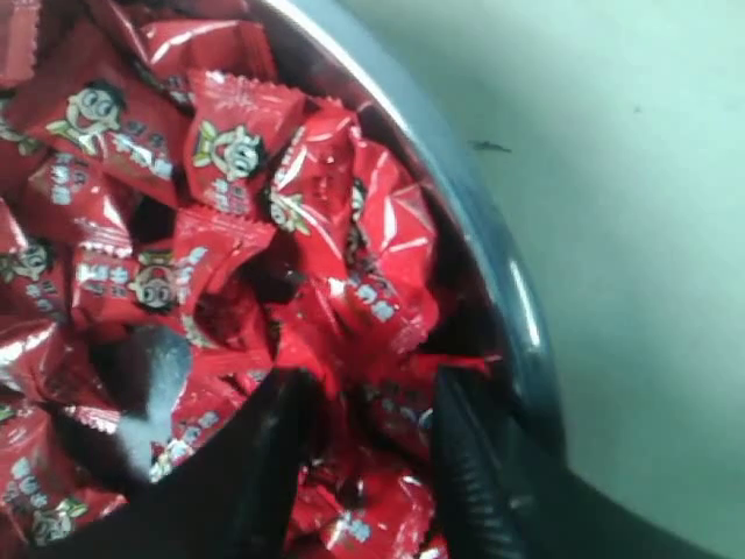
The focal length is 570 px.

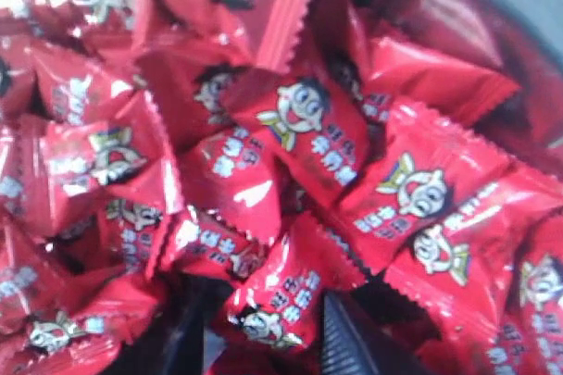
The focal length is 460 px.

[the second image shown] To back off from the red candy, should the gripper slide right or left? left
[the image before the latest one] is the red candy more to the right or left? left
